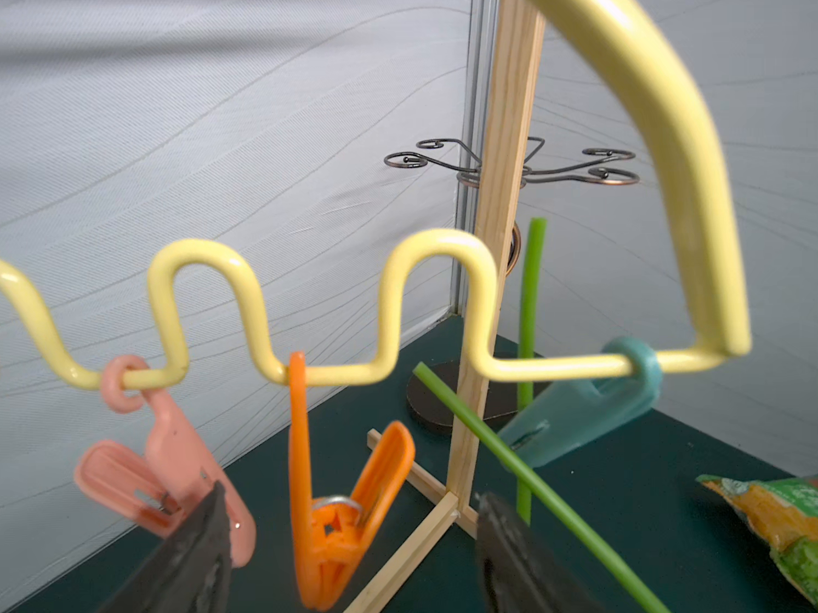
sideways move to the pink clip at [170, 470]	47 millimetres left
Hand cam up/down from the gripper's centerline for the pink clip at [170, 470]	up
